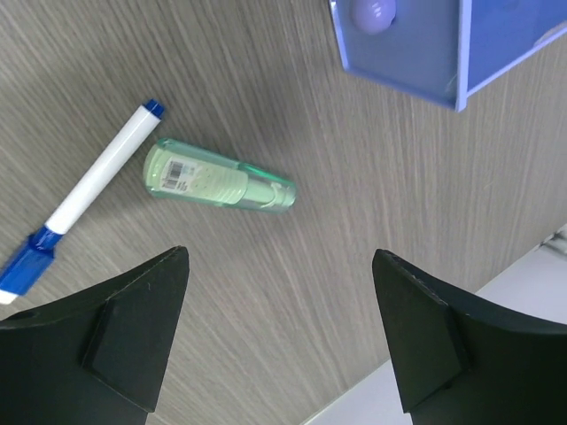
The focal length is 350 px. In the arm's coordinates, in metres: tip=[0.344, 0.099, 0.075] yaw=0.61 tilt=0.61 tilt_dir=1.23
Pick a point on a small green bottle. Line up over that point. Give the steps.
Small green bottle: pixel (183, 172)
Where the gripper would land: (236, 207)
Error right in the image ≈ -0.025 m
Error up in the image ≈ 0.026 m
Image right, in the arm's axes = (cos(yaw), sin(yaw)) = (cos(0.61), sin(0.61)) = (0.820, 0.573)
Image up, in the arm's axes = (-sin(yaw), cos(yaw)) = (-0.573, 0.820)
Move = error right · image right + error up · image up = -0.025 · (0.820, 0.573) + 0.026 · (-0.573, 0.820) = (-0.035, 0.007) m
Target = tip + move = (0.344, 0.099) + (-0.035, 0.007) = (0.309, 0.106) m
Length of the move = √((-0.035)² + 0.007²) = 0.036 m
Already lined up (within 0.02 m)? 0.036 ≥ 0.02, so no
